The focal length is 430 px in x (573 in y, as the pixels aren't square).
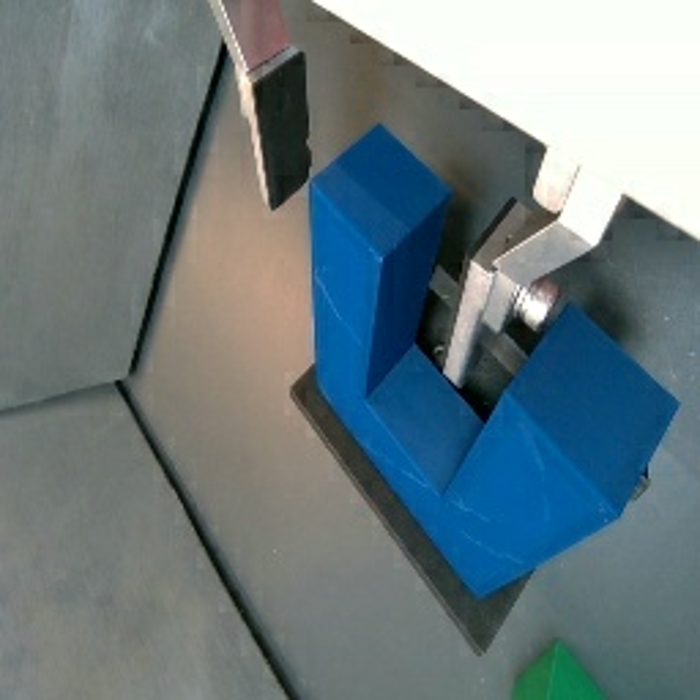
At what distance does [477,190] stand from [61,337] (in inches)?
12.20

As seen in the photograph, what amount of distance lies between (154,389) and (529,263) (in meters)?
0.309

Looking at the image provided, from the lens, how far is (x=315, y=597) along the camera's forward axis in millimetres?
264

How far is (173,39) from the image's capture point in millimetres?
253

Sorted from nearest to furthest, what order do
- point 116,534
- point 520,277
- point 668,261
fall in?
point 520,277 < point 668,261 < point 116,534

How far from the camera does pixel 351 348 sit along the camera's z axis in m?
0.156

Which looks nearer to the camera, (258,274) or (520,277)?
(520,277)

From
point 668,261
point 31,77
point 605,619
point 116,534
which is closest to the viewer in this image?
point 668,261

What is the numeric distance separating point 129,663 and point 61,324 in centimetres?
18.9

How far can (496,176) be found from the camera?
0.607 ft

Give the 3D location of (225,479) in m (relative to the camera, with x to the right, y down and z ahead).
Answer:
(-0.082, 0.069, 0.300)

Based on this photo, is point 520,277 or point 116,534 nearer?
point 520,277

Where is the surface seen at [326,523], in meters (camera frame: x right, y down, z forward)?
(-0.009, 0.078, 0.254)

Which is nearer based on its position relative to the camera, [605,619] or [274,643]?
[605,619]

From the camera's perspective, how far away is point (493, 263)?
10.6cm

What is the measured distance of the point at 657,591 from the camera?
16.6 centimetres

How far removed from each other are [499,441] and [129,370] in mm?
313

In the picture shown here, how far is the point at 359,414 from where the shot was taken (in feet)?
0.590

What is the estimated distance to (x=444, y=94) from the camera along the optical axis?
0.638 feet

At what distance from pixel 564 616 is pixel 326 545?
12.8 cm

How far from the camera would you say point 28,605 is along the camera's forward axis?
29.7 centimetres

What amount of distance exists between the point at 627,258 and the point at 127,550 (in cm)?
33.4

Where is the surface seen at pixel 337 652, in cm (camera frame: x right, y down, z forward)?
(-0.3, 13.8, 25.8)
